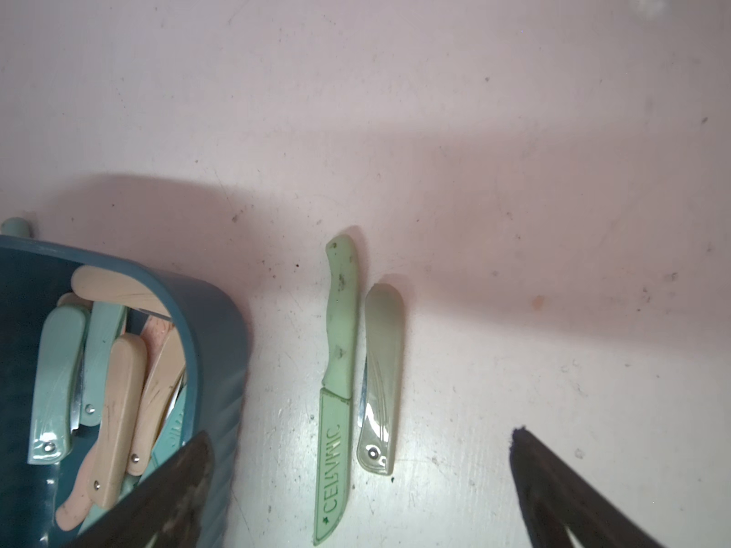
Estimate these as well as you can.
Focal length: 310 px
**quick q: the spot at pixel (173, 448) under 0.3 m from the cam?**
yes

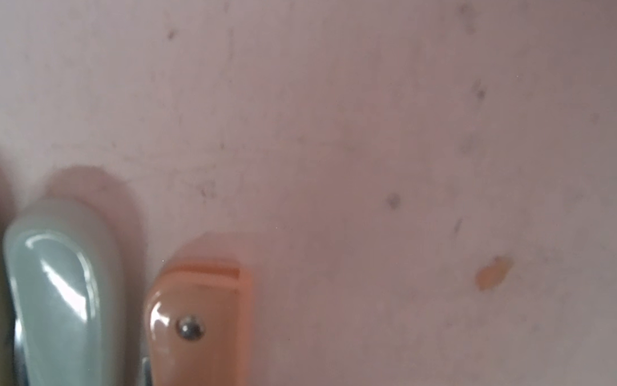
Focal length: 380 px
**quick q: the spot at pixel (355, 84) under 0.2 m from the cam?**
yes

